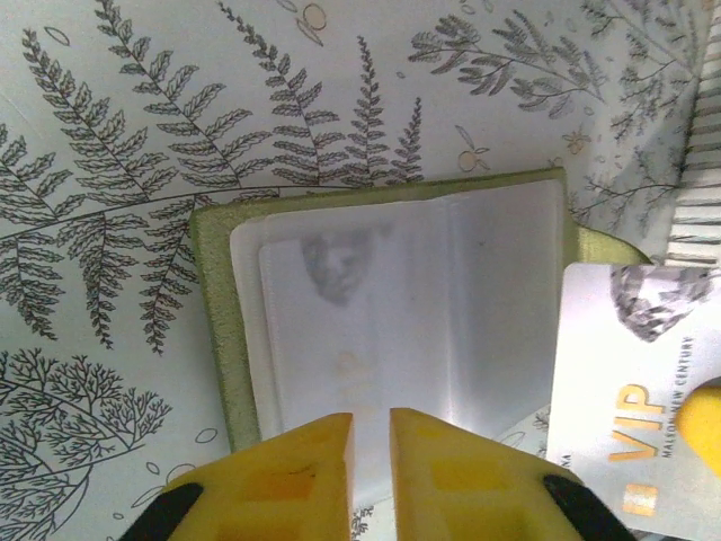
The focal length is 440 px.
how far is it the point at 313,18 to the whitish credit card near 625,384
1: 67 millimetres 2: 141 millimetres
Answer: 2
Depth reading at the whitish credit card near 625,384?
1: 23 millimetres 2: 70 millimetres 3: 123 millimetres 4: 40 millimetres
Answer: 3
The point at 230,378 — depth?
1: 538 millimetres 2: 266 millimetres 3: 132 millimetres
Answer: 3
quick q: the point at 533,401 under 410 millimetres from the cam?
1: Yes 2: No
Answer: 1
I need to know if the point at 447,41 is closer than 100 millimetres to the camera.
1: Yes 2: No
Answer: 2
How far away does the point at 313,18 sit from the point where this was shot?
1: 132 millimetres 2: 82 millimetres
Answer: 1
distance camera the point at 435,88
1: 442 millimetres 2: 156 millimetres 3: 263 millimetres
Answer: 2
